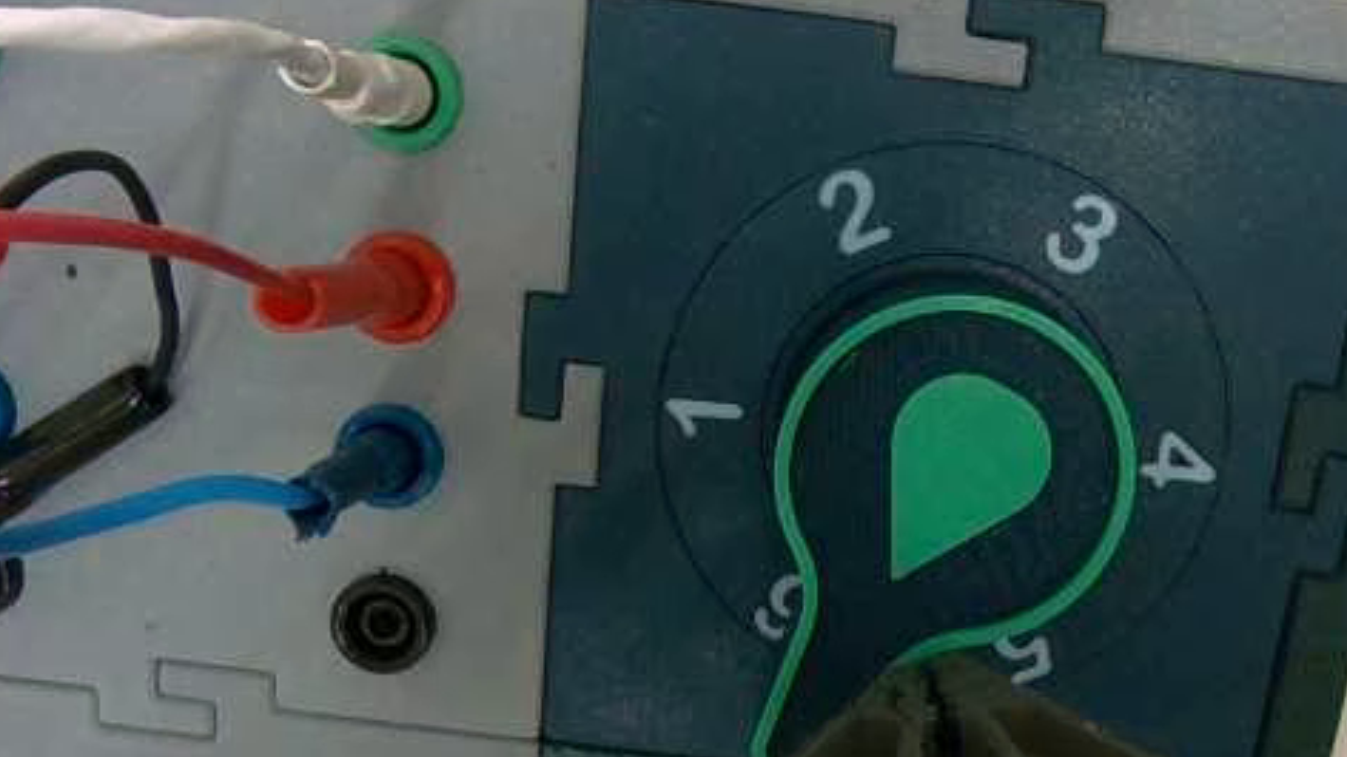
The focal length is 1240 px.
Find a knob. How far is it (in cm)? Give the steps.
Location: (961, 482)
Edge pixels: (779, 523), (1114, 550)
Apparent size = √((1114 - 779)² + (550 - 523)²) = 336 px
Actual size ≈ 3.9 cm
Depth = focal length × actual size / apparent size = 1240 × 3.9 / 336 = 14.4 cm
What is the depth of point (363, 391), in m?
0.160
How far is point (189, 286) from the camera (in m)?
0.156
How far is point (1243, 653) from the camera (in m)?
0.168
